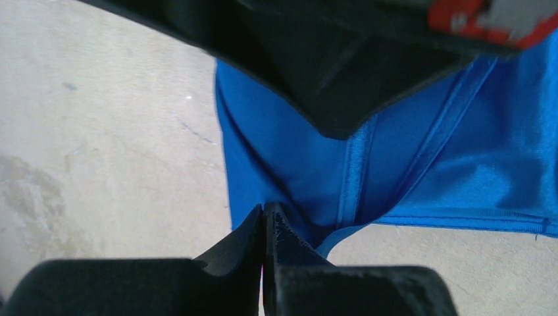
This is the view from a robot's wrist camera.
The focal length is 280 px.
[INFO] point [459, 176] vs point [191, 111] farther: point [191, 111]
[INFO] range to point [122, 45] (centimeters): 17
[INFO] measured distance point [191, 111] to point [122, 45] (centimeters): 6
[INFO] distance from camera to point [470, 197] (centimeters): 13
[INFO] camera range to point [117, 150] (centimeters): 20
[INFO] point [87, 284] observed depth (centimeters): 3
[INFO] depth reading for point [262, 141] (centimeters): 15
